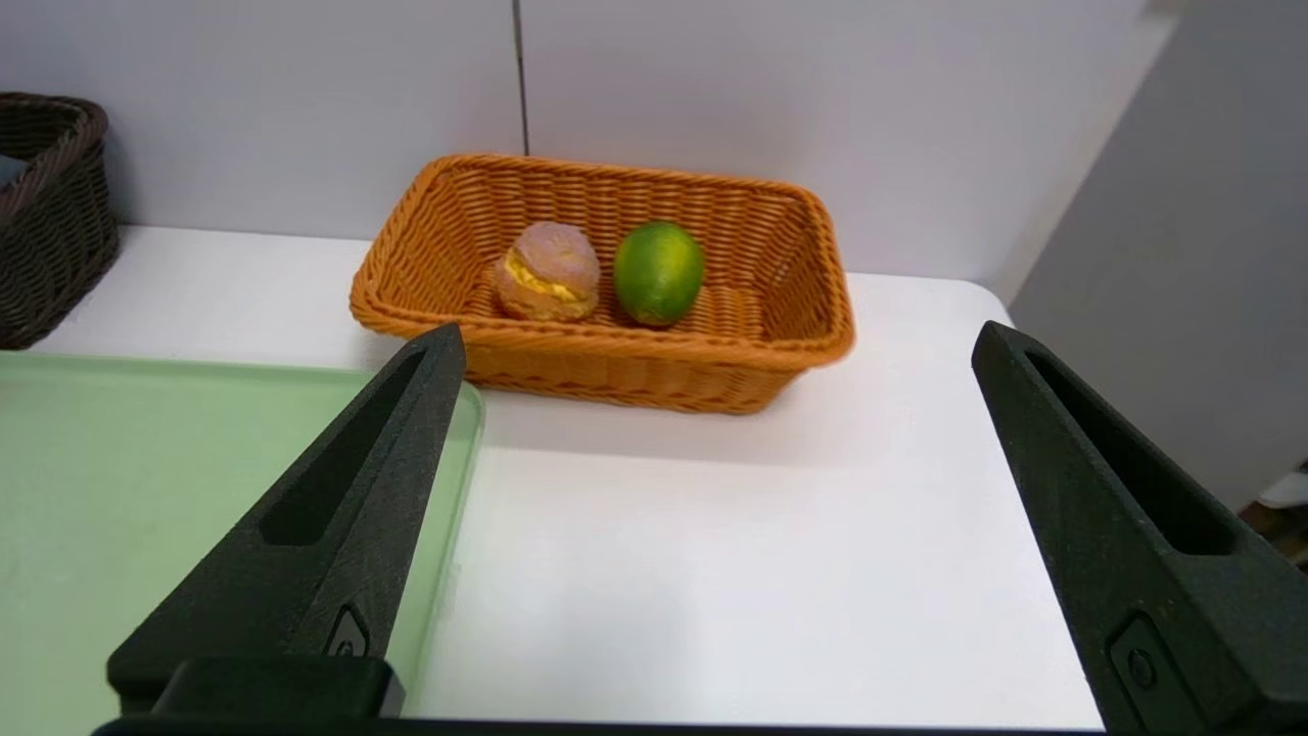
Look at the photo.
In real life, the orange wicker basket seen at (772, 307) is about 29 cm long.
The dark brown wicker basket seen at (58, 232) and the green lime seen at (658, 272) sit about 41 cm from each other.
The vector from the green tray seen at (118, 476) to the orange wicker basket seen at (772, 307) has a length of 43 cm.
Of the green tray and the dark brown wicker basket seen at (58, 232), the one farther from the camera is the dark brown wicker basket.
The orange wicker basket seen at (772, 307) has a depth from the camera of 50 cm.
